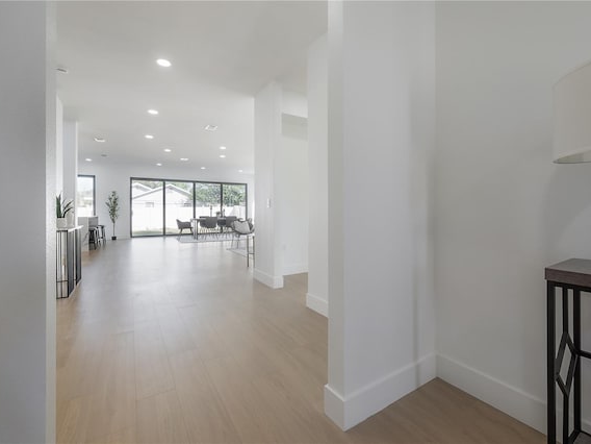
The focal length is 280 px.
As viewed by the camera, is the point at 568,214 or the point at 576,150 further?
the point at 568,214

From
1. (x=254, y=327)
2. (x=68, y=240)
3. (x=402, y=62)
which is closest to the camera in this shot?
(x=402, y=62)

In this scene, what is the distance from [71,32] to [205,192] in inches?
385

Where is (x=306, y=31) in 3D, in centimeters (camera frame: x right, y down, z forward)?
(11, -182, 266)

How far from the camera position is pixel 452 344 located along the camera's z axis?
1578mm

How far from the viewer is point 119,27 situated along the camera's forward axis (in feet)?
8.68

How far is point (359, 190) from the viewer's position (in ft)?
4.32

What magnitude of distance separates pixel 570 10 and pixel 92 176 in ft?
40.4

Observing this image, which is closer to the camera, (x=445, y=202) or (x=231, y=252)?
(x=445, y=202)

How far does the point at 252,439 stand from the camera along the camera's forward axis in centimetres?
121

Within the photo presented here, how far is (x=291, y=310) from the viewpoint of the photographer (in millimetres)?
2829

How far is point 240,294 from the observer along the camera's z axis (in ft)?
11.1

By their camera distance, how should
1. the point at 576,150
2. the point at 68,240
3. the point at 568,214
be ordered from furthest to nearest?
the point at 68,240 → the point at 568,214 → the point at 576,150

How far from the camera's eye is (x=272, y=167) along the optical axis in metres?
3.66

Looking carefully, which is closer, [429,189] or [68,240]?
[429,189]

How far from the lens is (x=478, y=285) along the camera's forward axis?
1.46 meters

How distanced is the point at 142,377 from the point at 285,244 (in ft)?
9.85

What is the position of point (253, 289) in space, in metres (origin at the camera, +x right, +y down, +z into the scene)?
(-0.53, 0.87, 3.61)

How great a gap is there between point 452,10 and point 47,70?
6.38ft

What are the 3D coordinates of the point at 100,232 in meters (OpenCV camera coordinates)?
(-6.10, 0.35, 9.05)

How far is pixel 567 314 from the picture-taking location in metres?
1.06

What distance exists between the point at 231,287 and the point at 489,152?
3226mm

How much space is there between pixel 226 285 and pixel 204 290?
326mm
